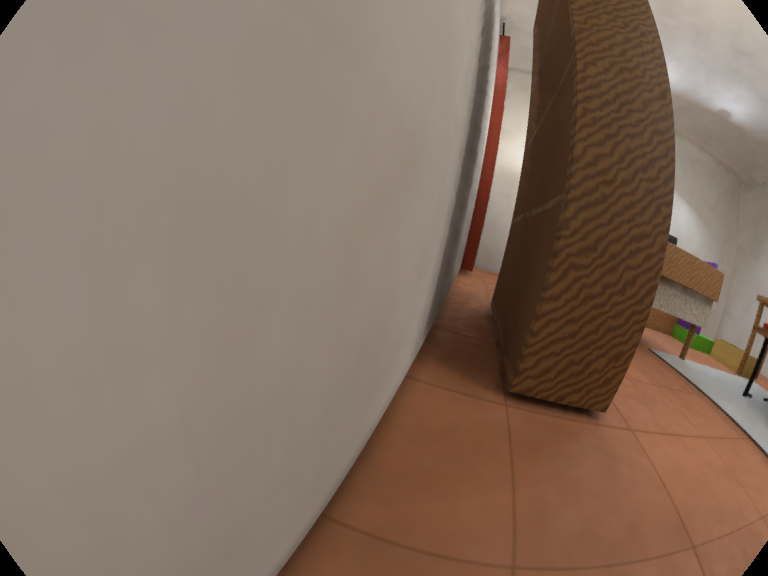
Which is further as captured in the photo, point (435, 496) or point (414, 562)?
point (435, 496)

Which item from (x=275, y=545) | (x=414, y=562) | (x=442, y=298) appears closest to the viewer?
(x=275, y=545)

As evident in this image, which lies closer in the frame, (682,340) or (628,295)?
(628,295)

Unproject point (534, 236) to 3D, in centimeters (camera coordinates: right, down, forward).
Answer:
(45.2, -15.5, 73.9)

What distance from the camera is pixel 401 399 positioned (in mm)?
530

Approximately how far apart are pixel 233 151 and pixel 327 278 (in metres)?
0.09

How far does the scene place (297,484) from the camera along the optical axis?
165 mm

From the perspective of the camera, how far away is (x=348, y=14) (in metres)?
0.08

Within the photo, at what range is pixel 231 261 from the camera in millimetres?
76

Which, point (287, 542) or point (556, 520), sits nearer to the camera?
point (287, 542)

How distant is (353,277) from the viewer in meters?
0.17

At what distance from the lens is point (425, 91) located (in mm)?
206

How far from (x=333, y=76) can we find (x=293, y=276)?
0.09 meters

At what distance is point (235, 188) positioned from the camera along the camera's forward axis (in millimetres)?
69

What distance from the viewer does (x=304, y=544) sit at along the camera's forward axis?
0.20 meters

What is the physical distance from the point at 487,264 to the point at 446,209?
10.261ft

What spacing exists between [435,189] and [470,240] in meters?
2.23

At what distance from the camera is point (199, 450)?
7.2 cm

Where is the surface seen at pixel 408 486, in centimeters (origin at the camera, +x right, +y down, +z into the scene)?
(3.4, 27.9, 31.9)

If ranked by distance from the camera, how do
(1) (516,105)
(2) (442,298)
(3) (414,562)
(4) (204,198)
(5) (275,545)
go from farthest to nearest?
(1) (516,105) → (2) (442,298) → (3) (414,562) → (5) (275,545) → (4) (204,198)

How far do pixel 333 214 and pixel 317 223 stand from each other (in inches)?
0.55

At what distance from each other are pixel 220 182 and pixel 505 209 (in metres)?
3.67

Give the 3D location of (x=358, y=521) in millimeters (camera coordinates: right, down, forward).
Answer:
(-31, 282, 250)
